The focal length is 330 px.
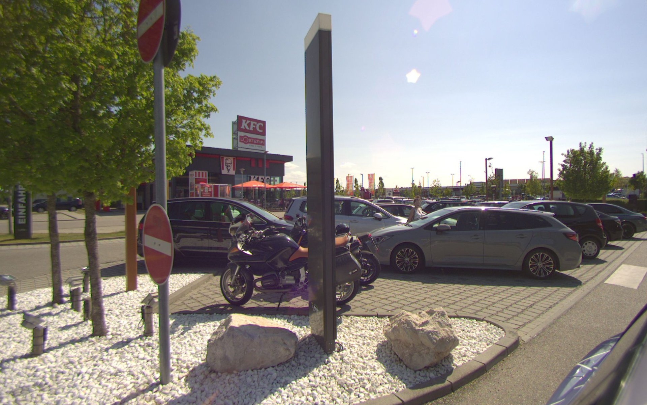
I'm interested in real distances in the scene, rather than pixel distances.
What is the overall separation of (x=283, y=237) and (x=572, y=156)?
86.7 ft

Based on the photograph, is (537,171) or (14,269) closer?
(14,269)

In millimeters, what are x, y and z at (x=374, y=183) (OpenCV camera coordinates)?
(10846, -2750, 65035)

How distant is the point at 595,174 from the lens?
73.0 feet

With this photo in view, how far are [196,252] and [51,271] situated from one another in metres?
3.01

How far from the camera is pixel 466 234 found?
6.96 metres

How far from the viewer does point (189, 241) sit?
24.3ft

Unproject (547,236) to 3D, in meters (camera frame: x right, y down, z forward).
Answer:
(4.67, 0.75, 6.83)

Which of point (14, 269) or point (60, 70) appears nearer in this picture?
point (60, 70)

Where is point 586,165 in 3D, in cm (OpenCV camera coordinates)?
(1785, -210, 2235)

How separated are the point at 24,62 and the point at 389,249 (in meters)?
6.27

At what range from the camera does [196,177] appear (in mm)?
30621

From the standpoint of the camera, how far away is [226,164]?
1502 inches

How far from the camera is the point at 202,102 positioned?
342 centimetres

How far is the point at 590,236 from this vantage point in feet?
30.6

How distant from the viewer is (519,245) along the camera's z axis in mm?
6879

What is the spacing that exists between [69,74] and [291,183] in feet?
120

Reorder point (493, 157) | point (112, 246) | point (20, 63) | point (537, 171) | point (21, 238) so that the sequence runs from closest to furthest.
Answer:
point (20, 63) → point (112, 246) → point (21, 238) → point (493, 157) → point (537, 171)

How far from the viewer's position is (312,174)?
38.6 metres

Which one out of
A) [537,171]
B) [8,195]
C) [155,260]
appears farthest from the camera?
[537,171]

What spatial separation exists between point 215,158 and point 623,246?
1363 inches

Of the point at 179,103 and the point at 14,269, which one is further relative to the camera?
the point at 14,269

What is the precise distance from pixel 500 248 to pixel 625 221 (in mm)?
11776
